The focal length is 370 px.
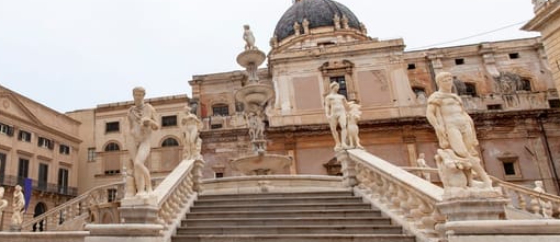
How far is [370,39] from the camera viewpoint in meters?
29.8

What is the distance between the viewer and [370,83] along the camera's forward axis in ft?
87.3

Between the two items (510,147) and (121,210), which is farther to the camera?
(510,147)

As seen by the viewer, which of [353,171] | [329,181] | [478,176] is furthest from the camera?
[329,181]

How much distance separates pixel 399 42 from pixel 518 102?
9173 millimetres

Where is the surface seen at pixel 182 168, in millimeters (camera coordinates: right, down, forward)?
(-2386, 1168, 9254)

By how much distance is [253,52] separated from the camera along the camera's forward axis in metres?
15.2

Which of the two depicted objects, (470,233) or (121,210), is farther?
(121,210)

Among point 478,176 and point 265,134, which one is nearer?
point 478,176

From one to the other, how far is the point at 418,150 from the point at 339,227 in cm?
1852

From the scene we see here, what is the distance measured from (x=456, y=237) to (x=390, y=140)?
66.5ft

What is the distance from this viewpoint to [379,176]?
804 centimetres

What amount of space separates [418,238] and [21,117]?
111 feet

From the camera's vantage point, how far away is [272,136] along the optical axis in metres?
24.8

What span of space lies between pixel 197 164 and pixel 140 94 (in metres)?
4.01

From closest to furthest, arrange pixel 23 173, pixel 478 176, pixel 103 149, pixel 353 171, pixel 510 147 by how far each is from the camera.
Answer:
1. pixel 478 176
2. pixel 353 171
3. pixel 510 147
4. pixel 23 173
5. pixel 103 149

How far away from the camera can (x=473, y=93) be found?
27.1m

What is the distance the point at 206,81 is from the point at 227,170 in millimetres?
8892

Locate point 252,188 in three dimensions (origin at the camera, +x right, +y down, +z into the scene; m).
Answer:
(-0.80, 1.98, 10.84)

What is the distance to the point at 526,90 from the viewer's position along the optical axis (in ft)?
87.2

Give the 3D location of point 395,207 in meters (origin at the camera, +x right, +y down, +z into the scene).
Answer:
(2.25, 1.67, 7.12)

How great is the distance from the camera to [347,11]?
1459 inches

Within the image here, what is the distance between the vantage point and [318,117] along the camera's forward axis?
25586 millimetres
